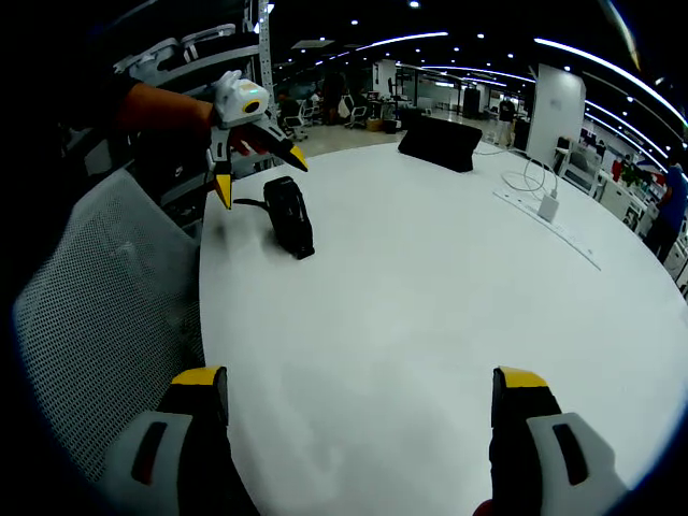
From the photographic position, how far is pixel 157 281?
0.205 metres

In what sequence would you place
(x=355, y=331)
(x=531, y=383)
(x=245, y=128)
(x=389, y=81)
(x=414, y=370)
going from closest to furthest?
(x=531, y=383) → (x=414, y=370) → (x=355, y=331) → (x=245, y=128) → (x=389, y=81)

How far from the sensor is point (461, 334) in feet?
0.650

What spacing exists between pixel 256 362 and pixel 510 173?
30.52 inches

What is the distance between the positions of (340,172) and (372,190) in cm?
13.0

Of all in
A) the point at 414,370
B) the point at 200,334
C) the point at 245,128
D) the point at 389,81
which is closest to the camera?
the point at 414,370

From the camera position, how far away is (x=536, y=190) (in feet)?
1.532

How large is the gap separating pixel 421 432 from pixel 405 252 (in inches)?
8.42

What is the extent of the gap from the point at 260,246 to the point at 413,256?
21.4 centimetres

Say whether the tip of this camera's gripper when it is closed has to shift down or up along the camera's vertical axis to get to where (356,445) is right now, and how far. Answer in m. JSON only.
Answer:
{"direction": "down", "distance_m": 0.075}

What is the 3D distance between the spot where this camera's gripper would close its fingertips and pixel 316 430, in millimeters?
77

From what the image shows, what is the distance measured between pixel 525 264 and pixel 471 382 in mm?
203

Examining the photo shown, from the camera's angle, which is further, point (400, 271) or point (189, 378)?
point (400, 271)

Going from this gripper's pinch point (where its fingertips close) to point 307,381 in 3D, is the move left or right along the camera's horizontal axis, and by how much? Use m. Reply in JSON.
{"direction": "left", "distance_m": 0.042}

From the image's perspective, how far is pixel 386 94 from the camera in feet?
14.550

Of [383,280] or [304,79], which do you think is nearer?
[383,280]

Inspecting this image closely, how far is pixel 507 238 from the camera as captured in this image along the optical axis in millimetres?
309

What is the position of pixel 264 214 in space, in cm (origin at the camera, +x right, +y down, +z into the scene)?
(-15.8, -8.9, 38.5)

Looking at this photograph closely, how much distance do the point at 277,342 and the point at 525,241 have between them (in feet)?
1.279

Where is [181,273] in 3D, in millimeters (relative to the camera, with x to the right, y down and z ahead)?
(-248, 14, 262)

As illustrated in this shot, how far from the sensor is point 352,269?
0.272 meters

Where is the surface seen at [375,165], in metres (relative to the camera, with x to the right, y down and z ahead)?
(0.059, -0.254, 0.546)

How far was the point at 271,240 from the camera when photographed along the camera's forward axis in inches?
12.77

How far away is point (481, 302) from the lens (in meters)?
0.224

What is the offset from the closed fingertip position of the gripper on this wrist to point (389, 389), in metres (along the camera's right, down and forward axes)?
(0.026, 0.042, 0.041)

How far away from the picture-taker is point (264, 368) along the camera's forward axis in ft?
0.599
